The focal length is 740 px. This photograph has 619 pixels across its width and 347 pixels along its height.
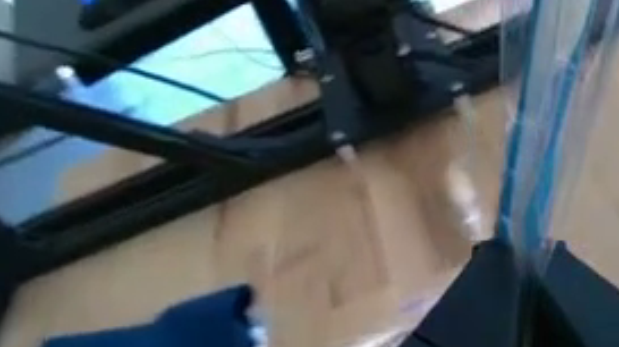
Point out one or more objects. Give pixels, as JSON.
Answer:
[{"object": "blue-handled toothbrush", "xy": [563, 28]}]

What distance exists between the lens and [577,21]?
8.2 cm

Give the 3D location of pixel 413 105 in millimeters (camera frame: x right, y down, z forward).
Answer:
(90, -58, 623)

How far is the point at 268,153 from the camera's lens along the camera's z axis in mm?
654

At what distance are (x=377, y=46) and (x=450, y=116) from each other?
85 millimetres

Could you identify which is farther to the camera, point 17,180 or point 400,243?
point 17,180

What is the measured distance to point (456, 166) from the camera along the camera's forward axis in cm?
56.0

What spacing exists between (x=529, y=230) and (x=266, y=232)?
513 millimetres

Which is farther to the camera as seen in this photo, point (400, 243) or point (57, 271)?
point (57, 271)

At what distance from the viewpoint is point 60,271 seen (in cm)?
69.1

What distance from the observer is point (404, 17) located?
677 mm

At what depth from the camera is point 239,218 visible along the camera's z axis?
2.091 ft

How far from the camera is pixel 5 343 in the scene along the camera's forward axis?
25.14 inches

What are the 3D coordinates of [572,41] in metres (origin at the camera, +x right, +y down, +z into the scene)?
(0.031, -0.016, 0.083)

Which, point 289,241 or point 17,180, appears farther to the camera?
point 17,180

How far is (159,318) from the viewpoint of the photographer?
0.513 metres

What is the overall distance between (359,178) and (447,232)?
11.8 cm

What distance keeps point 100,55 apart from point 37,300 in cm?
38.9
